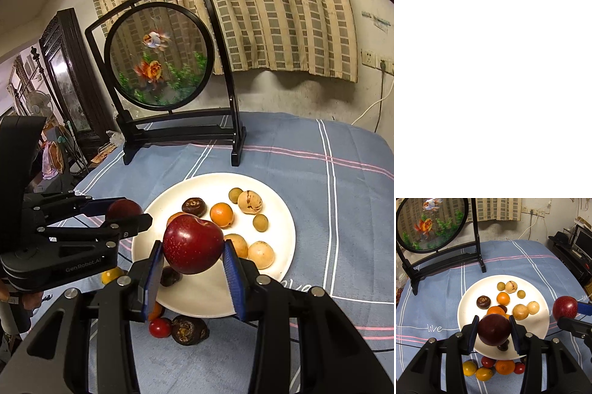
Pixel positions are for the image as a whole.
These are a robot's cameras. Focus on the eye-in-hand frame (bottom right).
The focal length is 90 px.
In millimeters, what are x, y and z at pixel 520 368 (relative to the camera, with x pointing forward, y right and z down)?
(159, 62, 169)

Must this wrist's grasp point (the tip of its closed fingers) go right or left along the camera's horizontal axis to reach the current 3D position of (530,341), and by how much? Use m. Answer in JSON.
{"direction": "right", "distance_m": 0.033}

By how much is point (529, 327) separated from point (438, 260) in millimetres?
532

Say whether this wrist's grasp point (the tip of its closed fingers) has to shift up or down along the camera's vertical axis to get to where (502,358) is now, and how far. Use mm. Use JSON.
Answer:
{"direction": "down", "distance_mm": 104}

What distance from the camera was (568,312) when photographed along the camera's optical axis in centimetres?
8.1

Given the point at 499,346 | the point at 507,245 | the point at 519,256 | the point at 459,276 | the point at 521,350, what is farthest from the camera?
the point at 507,245

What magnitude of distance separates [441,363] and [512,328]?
23.4cm

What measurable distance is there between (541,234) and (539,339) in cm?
130.5

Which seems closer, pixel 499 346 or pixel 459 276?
pixel 499 346

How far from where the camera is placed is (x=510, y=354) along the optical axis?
18.2 centimetres

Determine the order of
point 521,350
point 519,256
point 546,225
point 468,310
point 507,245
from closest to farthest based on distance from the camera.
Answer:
point 521,350, point 468,310, point 519,256, point 507,245, point 546,225

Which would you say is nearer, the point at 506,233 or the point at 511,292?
the point at 511,292

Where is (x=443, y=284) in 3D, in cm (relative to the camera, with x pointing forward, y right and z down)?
(32.8, -20.3, -4.6)

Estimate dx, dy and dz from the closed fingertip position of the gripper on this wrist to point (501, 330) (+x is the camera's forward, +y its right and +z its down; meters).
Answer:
(-0.039, 0.009, 0.005)

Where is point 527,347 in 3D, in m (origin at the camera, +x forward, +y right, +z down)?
(0.067, 0.029, 0.044)

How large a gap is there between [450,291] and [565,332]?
0.422 metres

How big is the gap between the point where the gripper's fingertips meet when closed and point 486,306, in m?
0.125

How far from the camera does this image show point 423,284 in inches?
13.11

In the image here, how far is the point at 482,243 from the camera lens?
1.623 ft

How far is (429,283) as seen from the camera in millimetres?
335

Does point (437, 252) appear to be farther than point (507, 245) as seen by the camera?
No

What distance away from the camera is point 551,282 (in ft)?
1.029

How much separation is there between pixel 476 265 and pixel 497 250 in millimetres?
139

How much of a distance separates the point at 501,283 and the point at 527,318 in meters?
0.134

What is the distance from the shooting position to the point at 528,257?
39.7 centimetres

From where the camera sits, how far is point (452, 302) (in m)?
0.282

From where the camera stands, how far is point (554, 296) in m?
0.282
